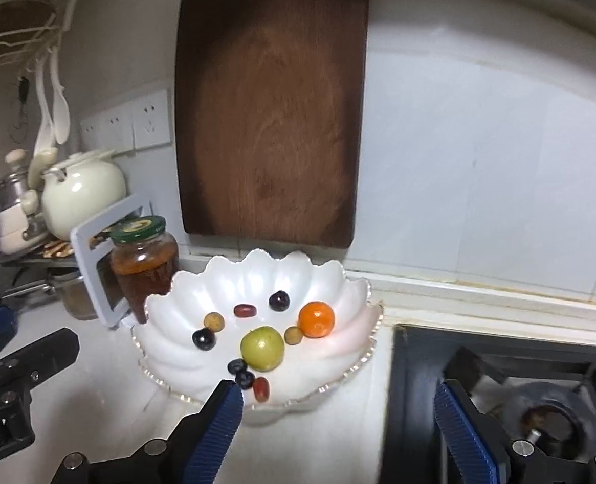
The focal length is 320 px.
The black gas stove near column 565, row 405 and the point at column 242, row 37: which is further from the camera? the point at column 242, row 37
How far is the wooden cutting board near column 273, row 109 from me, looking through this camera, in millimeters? 377 millimeters
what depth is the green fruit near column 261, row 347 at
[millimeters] 315 millimeters
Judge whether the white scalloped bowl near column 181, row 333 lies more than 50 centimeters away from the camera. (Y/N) N
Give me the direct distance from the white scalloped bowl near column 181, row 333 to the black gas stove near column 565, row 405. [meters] 0.450 meters
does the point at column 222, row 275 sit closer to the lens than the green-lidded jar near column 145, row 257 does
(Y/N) N
